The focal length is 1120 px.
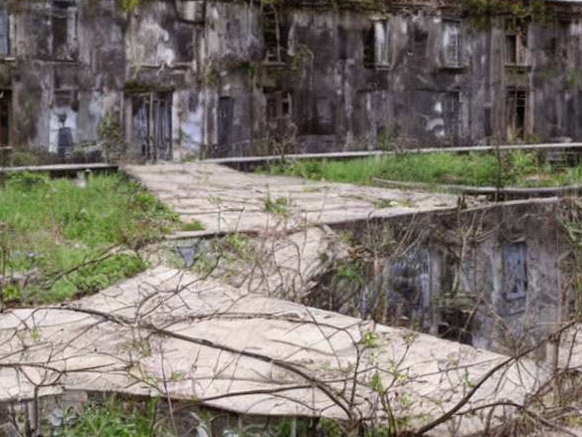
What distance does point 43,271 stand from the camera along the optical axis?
9.31 metres

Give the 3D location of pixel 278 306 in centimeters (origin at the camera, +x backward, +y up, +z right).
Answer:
(-799, -62, -9)

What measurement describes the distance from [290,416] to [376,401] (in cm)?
44

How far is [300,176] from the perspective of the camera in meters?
19.5

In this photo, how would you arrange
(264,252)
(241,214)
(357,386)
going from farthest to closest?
1. (241,214)
2. (264,252)
3. (357,386)

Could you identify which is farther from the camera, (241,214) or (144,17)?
(144,17)

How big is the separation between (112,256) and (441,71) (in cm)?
1844

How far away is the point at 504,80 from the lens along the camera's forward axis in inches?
1082

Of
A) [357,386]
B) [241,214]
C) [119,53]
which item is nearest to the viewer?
[357,386]

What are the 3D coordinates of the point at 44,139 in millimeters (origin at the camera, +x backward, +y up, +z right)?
(-22910, 1570, -4907)

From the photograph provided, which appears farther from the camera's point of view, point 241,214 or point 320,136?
point 320,136

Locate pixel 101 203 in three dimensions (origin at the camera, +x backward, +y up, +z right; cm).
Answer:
(-1407, 18, -232)

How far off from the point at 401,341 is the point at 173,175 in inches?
449

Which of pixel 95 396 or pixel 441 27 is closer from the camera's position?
pixel 95 396

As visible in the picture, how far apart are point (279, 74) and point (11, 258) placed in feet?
50.6

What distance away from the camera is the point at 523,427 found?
5267 mm

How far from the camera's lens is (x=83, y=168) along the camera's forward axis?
65.8 feet

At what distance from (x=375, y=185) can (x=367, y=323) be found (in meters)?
10.9

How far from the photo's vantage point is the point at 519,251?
15.4 metres

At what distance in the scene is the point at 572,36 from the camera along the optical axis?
2807cm

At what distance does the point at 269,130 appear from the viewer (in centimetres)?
2483

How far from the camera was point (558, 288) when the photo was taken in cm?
1418

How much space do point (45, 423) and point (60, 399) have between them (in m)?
0.14
